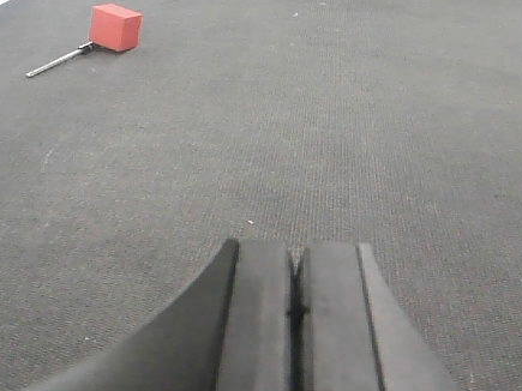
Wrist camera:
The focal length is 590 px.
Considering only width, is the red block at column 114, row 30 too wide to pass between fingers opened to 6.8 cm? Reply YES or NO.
NO.
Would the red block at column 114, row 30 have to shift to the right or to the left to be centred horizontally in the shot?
Right.
